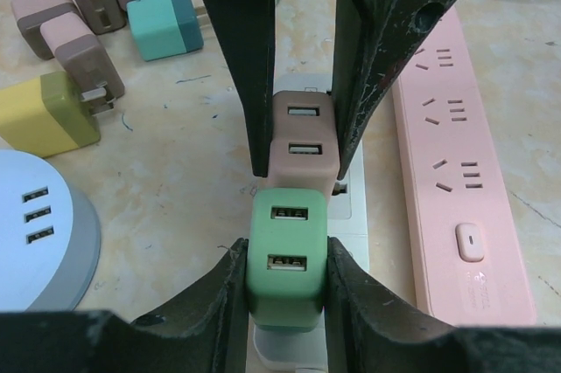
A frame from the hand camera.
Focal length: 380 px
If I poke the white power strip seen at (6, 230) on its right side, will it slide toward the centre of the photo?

No

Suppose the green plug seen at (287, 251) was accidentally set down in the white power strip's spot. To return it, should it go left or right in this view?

Right

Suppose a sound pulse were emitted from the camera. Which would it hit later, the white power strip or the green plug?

The white power strip

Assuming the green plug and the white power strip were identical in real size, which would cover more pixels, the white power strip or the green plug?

The green plug

